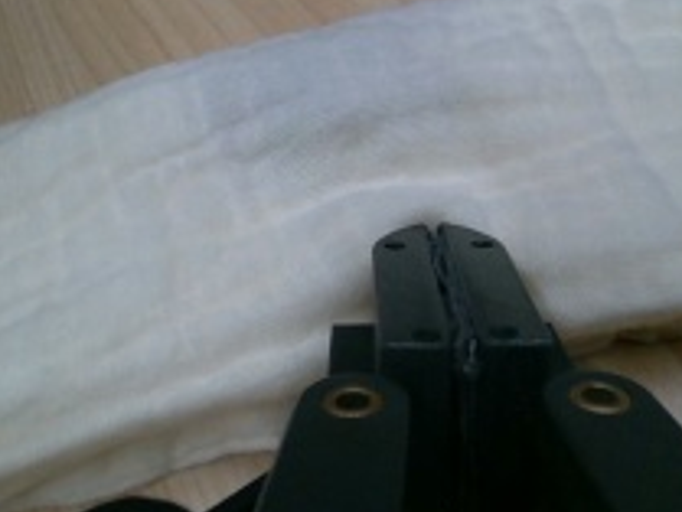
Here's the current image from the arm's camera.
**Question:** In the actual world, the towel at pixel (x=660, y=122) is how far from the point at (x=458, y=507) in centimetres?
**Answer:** 6.5 centimeters

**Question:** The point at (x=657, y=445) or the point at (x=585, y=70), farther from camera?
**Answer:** The point at (x=585, y=70)

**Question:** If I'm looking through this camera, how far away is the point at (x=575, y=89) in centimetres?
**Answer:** 11.3 centimeters

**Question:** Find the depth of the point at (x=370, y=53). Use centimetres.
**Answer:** 12.3 centimeters

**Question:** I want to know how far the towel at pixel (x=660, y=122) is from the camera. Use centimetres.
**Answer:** 10.4 centimeters

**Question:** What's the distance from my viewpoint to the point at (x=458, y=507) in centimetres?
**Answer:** 7.7 centimeters

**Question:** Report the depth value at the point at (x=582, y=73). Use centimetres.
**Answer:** 11.5 centimeters

